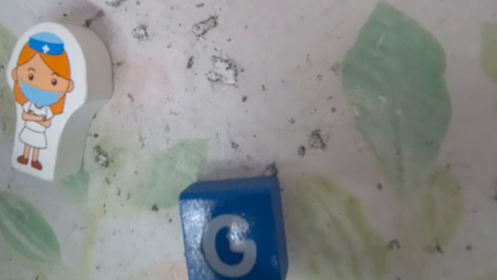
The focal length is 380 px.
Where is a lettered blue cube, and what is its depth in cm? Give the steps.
Pixel: (231, 212)
Edge pixels: (184, 239), (284, 231)
Apparent size = √((284 − 184)² + (239 − 231)²) = 100 px
Actual size ≈ 3.1 cm
Depth = focal length × actual size ÷ apparent size = 380 × 3.1 ÷ 100 = 11.8 cm
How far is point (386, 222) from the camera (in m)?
0.119
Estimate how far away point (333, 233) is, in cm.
12.3
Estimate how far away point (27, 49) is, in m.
0.129
